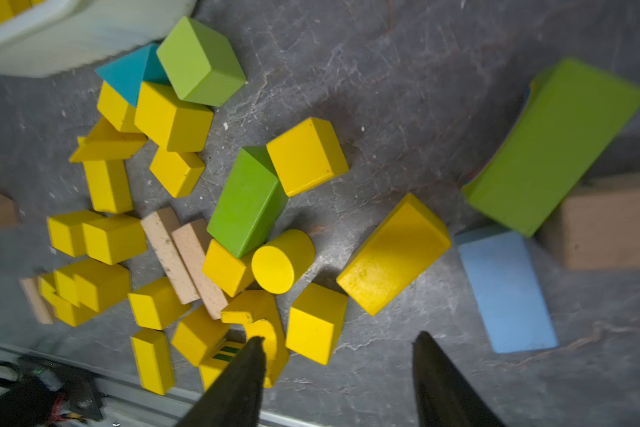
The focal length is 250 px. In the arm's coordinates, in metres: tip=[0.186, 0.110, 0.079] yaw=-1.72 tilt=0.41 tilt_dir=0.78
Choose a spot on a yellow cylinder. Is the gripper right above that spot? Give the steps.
Yellow cylinder: pixel (284, 258)
Spot straight below the gripper: (364, 294)
Error right in the image ~ -0.049 m
Error up in the image ~ 0.014 m
Image right, in the arm's axes = (cos(yaw), sin(yaw)) = (cos(-1.72), sin(-1.72)) = (-0.149, -0.989)
Image up, in the arm's axes = (-sin(yaw), cos(yaw)) = (0.989, -0.149)
Move = error right * image right + error up * image up = -0.049 * (-0.149, -0.989) + 0.014 * (0.989, -0.149) = (0.021, 0.046) m
Goal = tip + move = (0.186, 0.110) + (0.021, 0.046) = (0.207, 0.156) m
Distance to move = sqrt(0.021**2 + 0.046**2) = 0.051 m
Lined up (within 0.02 m)? 0.051 >= 0.02, so no
